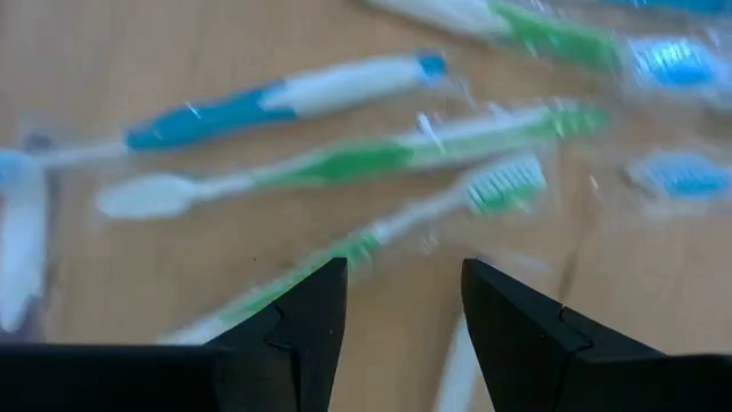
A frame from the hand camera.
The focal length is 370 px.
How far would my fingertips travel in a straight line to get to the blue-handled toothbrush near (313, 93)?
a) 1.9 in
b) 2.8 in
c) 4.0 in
b
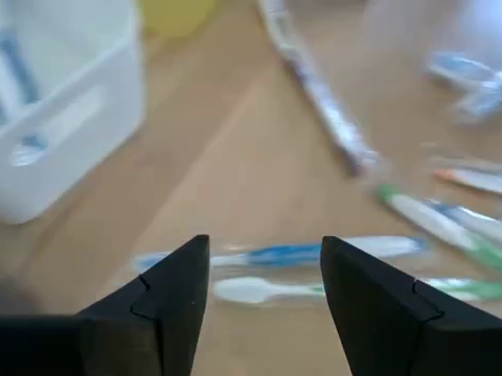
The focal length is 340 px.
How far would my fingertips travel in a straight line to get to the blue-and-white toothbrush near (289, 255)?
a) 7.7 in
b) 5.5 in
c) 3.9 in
c
